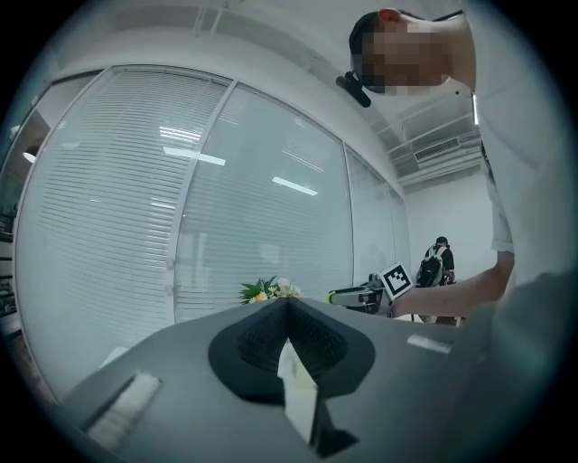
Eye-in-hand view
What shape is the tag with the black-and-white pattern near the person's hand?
Square
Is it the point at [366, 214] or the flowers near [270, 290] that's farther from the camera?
point at [366, 214]
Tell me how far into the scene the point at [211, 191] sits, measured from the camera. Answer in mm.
524
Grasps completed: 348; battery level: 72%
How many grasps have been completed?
348 grasps have been completed.
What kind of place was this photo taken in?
It was taken indoors, in a white-walled room with glass partitions, like an office.
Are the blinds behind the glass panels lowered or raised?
The blinds are lowered.
